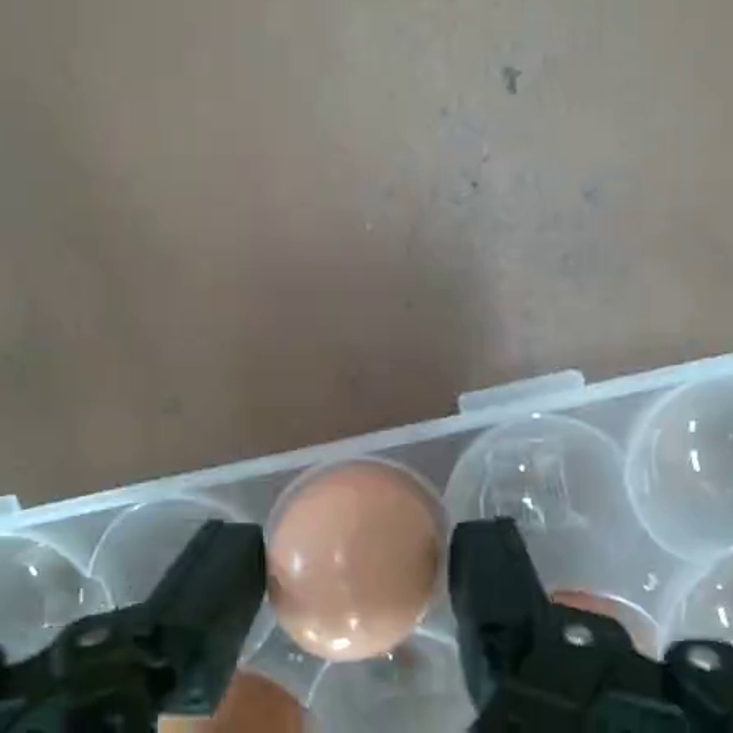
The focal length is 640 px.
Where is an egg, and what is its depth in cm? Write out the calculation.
Location: (355, 536)
Endpoints: (354, 461), (354, 659)
Size in the image = 659 - 461 = 198 px
Actual size ≈ 4.2 cm
Distance = focal length * actual size / size in the image = 640 * 4.2 / 198 = 13.6 cm
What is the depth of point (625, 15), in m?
0.176
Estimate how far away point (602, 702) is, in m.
0.085
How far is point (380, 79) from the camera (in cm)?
17.9
